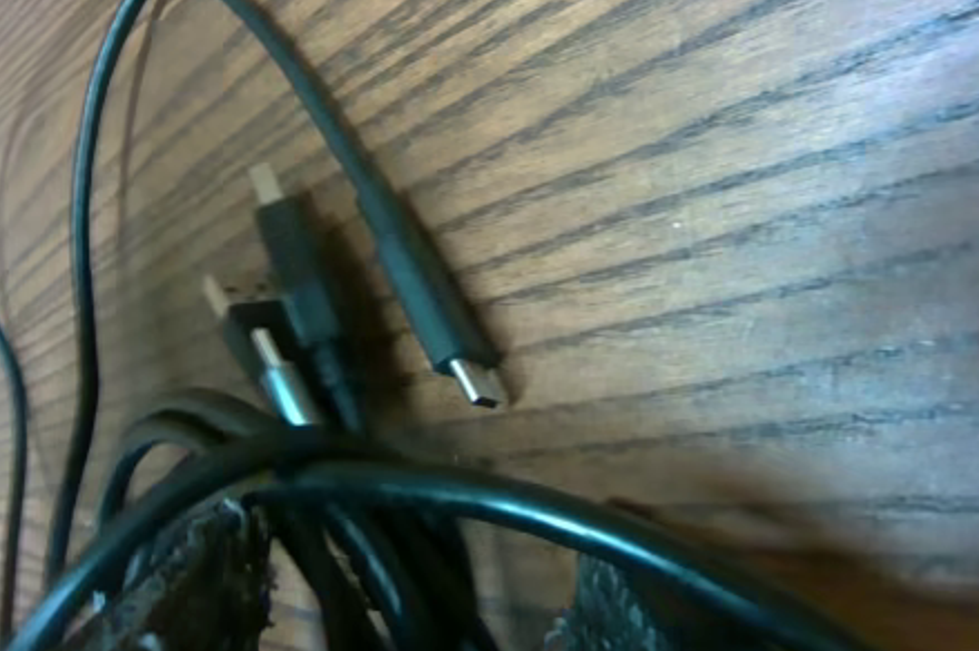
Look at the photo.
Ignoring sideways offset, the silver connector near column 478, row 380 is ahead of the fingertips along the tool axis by 0.020 metres.
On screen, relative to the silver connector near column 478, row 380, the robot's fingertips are lower.
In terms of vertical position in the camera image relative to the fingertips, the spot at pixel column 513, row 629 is further down.
